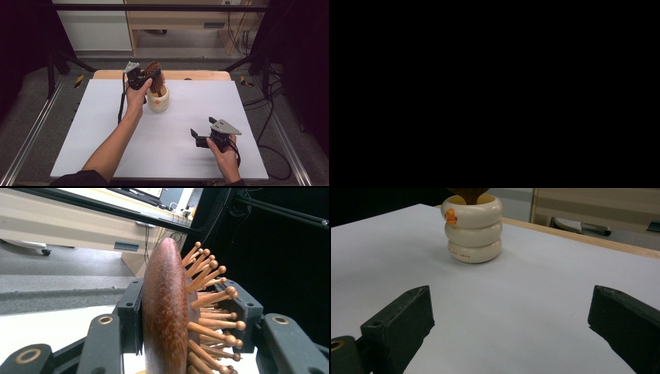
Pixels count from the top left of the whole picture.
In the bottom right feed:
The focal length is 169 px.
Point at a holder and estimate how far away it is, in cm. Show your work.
Position in the image: (472, 228)
Edge pixels: (471, 204), (471, 262)
Size in the image = 262 - 204 = 58 px
True size ~ 9.3 cm
Distance from the camera = focal length * true size / size in the image = 169 * 9.3 / 58 = 27.1 cm
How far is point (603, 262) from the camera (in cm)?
31.0
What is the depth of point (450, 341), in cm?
18.5
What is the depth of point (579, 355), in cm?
17.3
